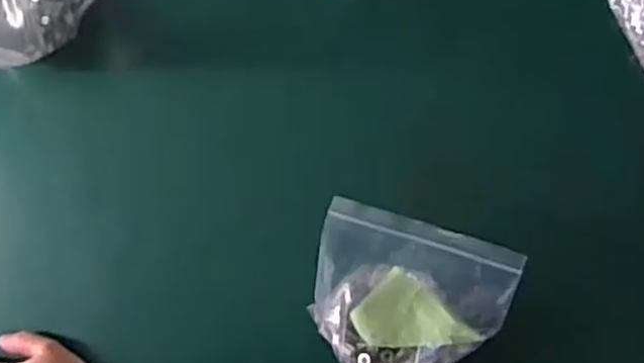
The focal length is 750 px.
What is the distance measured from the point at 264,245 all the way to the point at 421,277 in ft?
1.034

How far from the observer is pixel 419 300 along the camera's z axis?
1.847 ft

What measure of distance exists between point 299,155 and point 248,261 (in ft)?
0.429

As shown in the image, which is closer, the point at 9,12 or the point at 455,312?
the point at 455,312

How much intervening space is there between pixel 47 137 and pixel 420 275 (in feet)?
1.337

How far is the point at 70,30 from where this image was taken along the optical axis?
0.693 meters

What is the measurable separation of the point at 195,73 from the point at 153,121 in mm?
68

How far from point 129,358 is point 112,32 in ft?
1.099

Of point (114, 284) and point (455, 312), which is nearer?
point (455, 312)

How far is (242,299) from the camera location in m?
0.847

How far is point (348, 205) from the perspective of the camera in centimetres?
56.9

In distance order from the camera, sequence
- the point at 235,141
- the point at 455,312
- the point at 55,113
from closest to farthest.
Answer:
the point at 455,312 → the point at 55,113 → the point at 235,141

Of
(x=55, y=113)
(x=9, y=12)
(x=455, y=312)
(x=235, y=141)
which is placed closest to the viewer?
(x=455, y=312)

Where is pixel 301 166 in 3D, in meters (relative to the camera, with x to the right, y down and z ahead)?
(-0.023, -0.018, 0.848)

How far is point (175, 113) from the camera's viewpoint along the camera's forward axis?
2.658 ft

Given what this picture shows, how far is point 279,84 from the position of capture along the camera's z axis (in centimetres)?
83.3

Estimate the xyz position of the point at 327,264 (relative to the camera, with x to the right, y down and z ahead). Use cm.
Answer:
(0.5, 6.3, 57.8)

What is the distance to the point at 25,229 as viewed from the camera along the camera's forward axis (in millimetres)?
749

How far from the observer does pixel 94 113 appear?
2.550ft

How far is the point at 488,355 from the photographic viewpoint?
812 mm

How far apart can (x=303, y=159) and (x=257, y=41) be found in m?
0.140

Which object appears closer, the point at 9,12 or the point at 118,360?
the point at 9,12

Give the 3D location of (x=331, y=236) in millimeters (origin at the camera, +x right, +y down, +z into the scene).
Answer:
(8, 41, 570)
